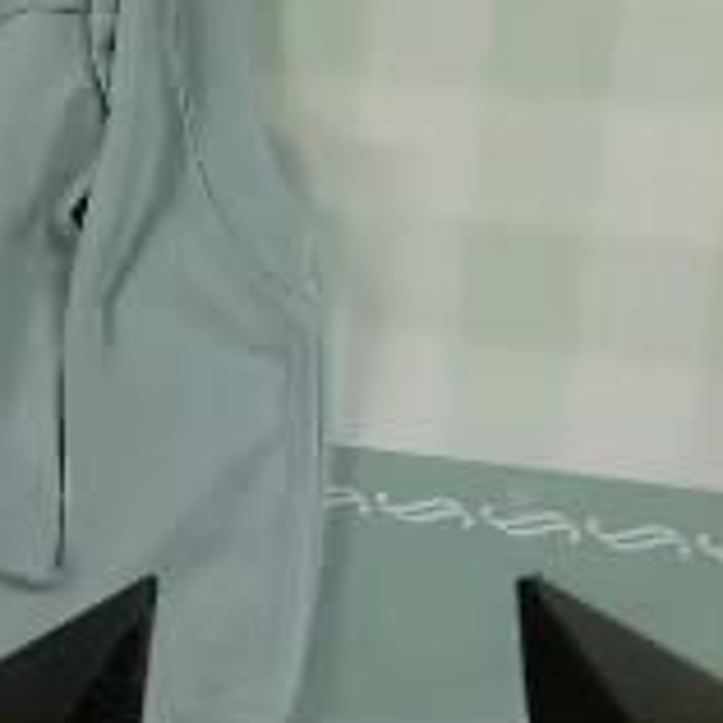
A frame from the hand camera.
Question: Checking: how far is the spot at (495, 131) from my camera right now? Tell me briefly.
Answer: Close to 341 millimetres.

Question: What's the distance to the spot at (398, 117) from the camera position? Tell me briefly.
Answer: It's 345 millimetres away.

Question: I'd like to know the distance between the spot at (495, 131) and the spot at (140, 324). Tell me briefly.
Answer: The distance is about 134 millimetres.

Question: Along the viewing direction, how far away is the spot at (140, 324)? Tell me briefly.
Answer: It's 361 millimetres away.

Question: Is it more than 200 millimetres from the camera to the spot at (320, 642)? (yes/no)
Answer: yes

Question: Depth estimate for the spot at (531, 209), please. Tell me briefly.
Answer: Looks like 342 millimetres.

